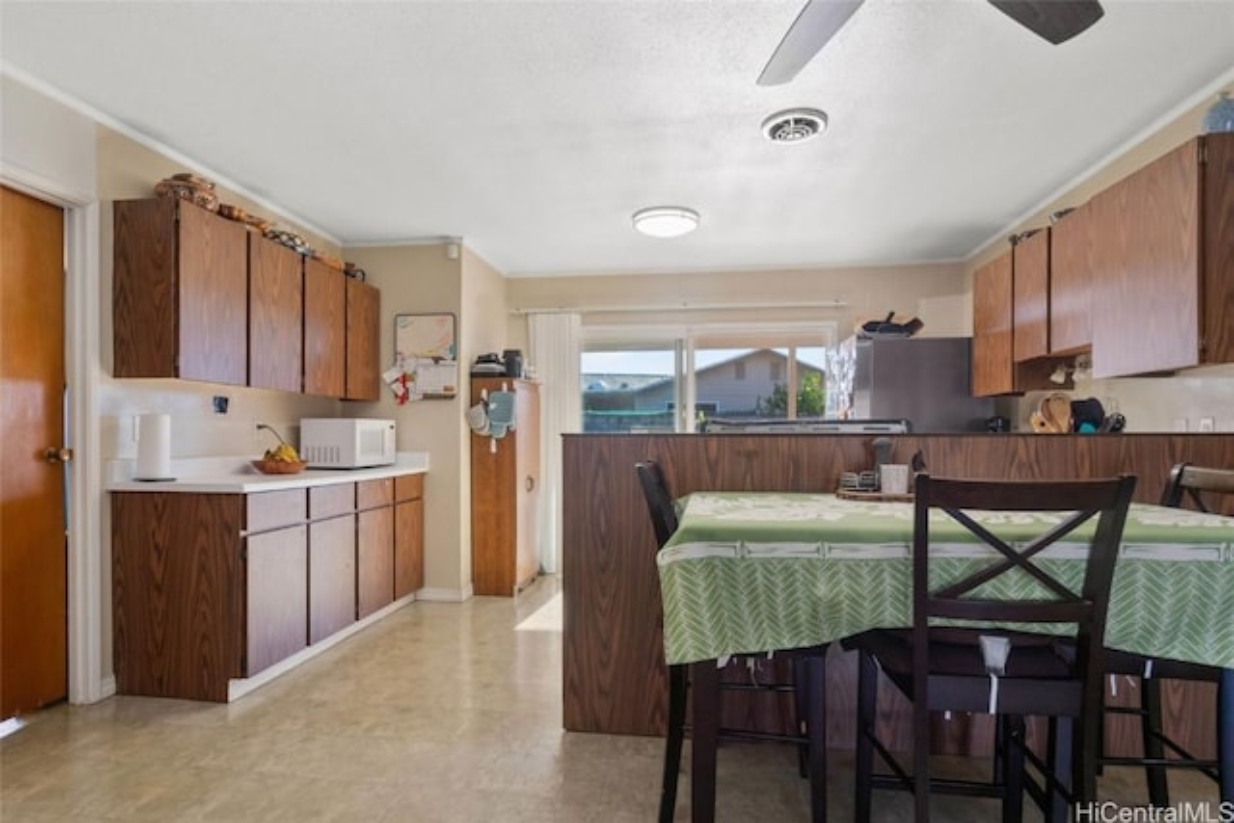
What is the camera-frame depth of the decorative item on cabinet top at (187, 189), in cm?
277.3
